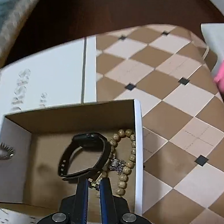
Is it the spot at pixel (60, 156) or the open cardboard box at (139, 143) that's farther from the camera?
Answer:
spot at pixel (60, 156)
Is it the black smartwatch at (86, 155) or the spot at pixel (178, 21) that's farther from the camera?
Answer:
spot at pixel (178, 21)
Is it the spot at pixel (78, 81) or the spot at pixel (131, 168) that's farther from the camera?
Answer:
spot at pixel (78, 81)
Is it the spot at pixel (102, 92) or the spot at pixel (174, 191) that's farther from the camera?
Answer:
spot at pixel (102, 92)
